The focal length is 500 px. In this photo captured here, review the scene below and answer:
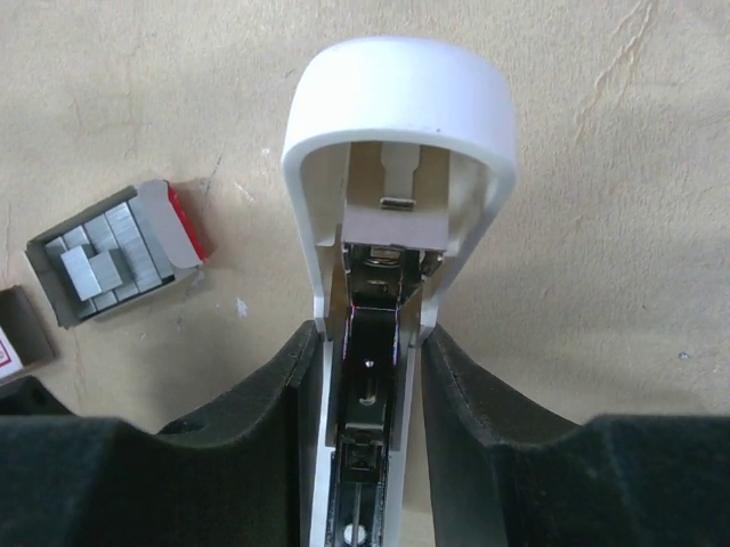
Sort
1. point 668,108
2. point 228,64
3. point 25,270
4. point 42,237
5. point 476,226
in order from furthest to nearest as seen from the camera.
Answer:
1. point 25,270
2. point 42,237
3. point 228,64
4. point 668,108
5. point 476,226

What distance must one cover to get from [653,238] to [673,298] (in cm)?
1.9

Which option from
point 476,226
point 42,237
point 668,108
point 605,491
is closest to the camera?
point 605,491

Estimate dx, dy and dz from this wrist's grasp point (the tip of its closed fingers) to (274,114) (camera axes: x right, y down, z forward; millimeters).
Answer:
(-34, -73, 24)

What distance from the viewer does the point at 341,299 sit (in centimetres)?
12.0

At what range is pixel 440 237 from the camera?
0.095m

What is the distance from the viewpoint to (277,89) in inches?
6.73

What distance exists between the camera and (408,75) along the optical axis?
0.239 ft

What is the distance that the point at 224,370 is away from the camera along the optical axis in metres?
0.205

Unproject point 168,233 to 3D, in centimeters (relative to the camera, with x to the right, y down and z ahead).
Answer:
(-7.0, -1.4, 17.9)

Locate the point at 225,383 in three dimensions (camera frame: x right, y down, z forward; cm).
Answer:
(-5.8, 4.6, 20.6)

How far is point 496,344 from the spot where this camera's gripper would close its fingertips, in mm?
44

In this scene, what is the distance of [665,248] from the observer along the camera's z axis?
141 mm

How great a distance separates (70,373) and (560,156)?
0.232 metres

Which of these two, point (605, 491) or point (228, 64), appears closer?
point (605, 491)

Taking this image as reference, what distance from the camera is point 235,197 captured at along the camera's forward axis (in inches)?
7.29

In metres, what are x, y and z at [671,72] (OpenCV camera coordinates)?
(0.083, -0.055, 0.132)

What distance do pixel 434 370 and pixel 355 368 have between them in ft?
0.100

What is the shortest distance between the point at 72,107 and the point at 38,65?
0.074 feet

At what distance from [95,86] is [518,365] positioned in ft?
0.625

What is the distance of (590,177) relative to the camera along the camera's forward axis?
0.144m

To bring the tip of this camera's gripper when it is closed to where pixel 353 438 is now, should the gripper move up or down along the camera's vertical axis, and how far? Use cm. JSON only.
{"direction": "down", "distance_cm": 2.6}

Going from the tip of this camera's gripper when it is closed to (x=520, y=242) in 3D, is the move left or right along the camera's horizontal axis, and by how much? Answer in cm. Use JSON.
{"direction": "right", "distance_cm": 4.6}

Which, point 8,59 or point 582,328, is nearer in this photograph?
point 582,328

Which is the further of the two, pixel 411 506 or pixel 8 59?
pixel 8 59

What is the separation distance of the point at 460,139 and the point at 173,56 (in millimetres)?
150

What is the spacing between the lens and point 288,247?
182 mm
